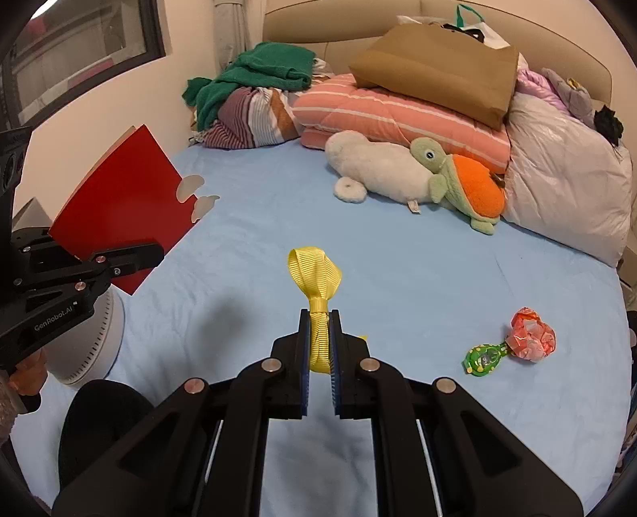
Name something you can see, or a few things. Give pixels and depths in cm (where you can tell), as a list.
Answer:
- brown paper bag (439, 65): 40.6 cm
- turtle plush (467, 186): 41.9 cm
- yellow ribbon bow (317, 278): 11.9 cm
- crumpled red wrapper (531, 331)
- bagged pillow (568, 178)
- packet (122, 198): 11.5 cm

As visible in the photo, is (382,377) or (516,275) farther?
(516,275)

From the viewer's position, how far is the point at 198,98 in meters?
0.730

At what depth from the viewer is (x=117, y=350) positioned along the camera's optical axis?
308mm

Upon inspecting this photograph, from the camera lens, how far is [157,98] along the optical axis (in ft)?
2.395

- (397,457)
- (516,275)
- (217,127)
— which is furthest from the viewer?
(217,127)

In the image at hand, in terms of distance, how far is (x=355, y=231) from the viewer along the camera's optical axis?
463mm

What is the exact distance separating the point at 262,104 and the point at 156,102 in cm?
55.5

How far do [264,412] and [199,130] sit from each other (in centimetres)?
104.2

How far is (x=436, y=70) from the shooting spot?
1.332 feet

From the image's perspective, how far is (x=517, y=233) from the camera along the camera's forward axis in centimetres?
42.9

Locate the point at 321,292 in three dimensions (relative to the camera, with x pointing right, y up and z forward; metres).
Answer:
(0.002, -0.016, 0.118)

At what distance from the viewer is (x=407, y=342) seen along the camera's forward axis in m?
0.312

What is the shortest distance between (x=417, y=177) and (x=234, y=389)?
509 mm

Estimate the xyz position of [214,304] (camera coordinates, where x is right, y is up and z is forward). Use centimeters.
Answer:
(-17.1, -7.6, 37.6)

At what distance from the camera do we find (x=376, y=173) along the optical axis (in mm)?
486

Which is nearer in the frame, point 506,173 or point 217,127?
point 506,173

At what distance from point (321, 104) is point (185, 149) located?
71.8cm
